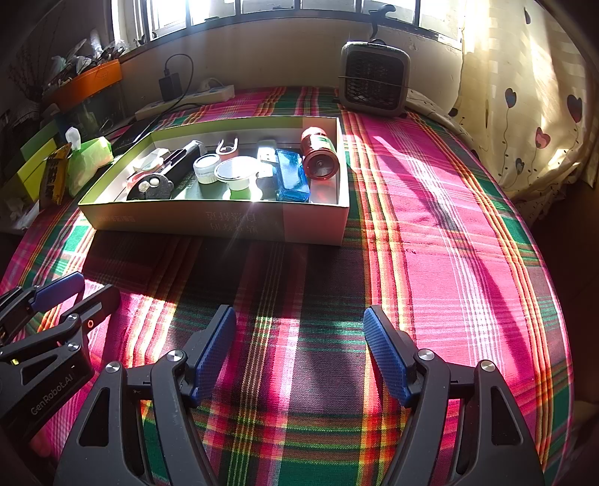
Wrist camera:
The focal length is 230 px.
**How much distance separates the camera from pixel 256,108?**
Roughly 0.338 metres

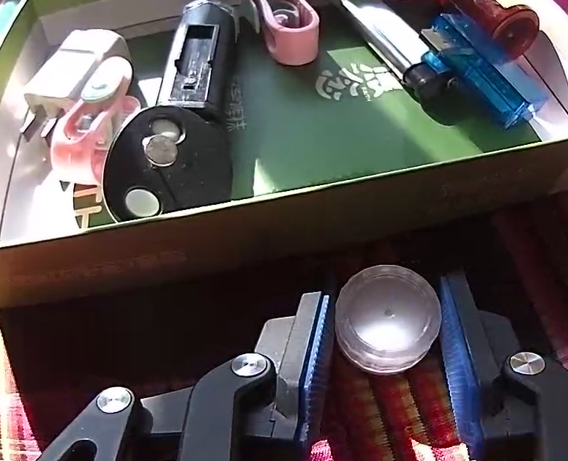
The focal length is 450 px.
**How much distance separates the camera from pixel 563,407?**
Roughly 0.063 metres

